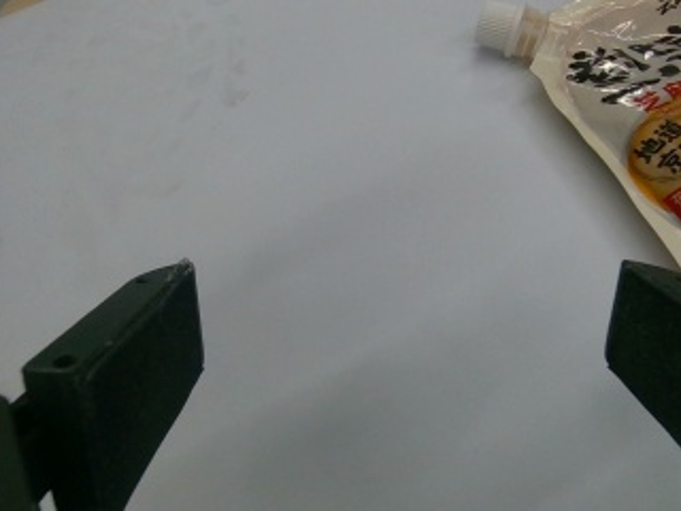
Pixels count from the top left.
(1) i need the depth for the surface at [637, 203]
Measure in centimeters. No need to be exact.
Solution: 14 cm
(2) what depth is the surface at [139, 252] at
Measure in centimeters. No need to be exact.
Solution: 18 cm
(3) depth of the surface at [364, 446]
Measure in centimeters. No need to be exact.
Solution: 13 cm
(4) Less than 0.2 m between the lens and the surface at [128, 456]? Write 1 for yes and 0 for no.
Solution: 1
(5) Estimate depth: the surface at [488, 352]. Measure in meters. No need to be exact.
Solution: 0.13 m
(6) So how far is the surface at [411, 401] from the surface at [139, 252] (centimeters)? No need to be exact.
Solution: 12 cm
